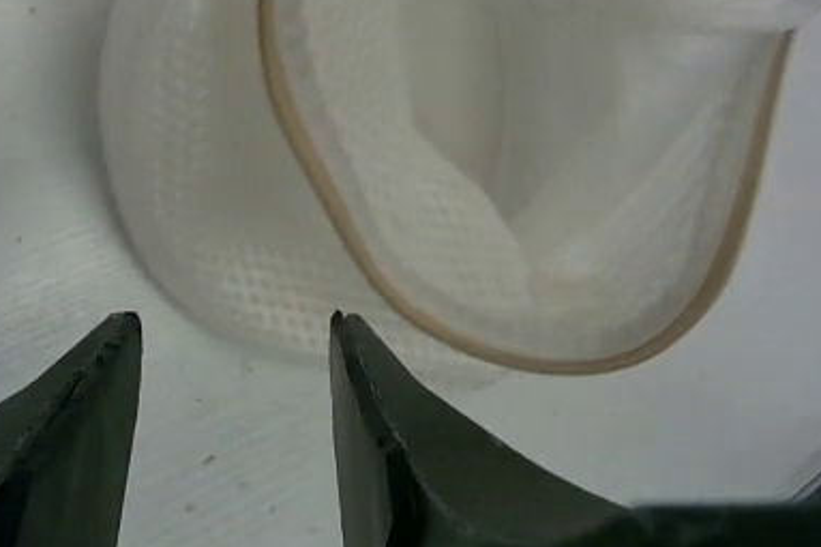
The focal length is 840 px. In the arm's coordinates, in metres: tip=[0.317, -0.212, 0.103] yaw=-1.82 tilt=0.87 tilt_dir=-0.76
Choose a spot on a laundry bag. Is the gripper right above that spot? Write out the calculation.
Laundry bag: pixel (442, 63)
Spot straight below the gripper: (88, 238)
Gap right in the image ≈ 0.119 m
Gap up in the image ≈ 0.050 m
Image right, in the arm's axes = (cos(yaw), sin(yaw)) = (cos(-1.82), sin(-1.82)) = (-0.247, -0.969)
Image up, in the arm's axes = (-sin(yaw), cos(yaw)) = (0.969, -0.247)
Move = gap right * image right + gap up * image up = 0.119 * (-0.247, -0.969) + 0.050 * (0.969, -0.247) = (0.019, -0.128) m
Target = tip + move = (0.317, -0.212) + (0.019, -0.128) = (0.336, -0.340) m
Distance to move = sqrt(0.019^2 + (-0.128)^2) = 0.129 m
Lined up (within 0.02 m)? 0.129 >= 0.02, so no
